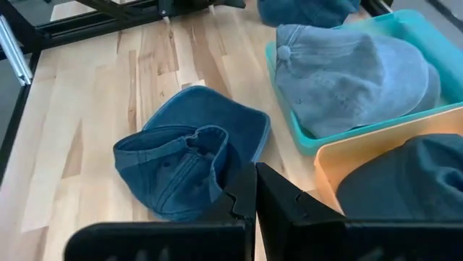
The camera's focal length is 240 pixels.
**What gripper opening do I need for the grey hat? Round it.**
12cm

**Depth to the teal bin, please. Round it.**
31cm

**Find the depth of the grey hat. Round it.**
29cm

